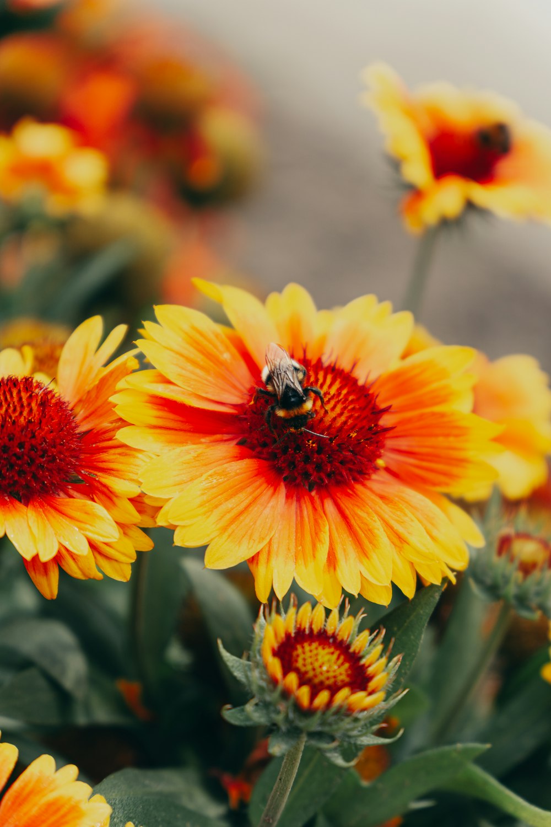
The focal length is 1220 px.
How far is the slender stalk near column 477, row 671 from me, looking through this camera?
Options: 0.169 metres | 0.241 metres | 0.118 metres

0.241 metres

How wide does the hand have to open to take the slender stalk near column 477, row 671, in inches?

0.1 inches

